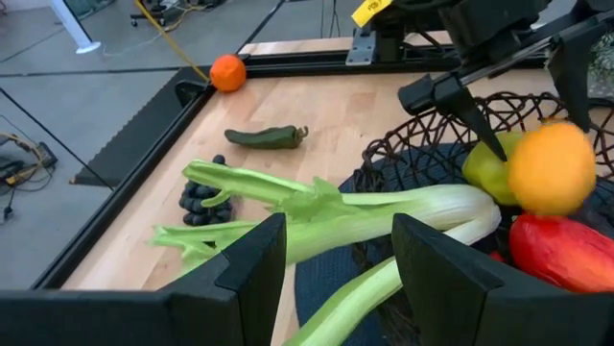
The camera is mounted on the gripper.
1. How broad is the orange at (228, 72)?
approximately 7.0 centimeters
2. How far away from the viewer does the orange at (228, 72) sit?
approximately 61.7 centimeters
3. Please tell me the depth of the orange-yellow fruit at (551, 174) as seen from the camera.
approximately 23.9 centimeters
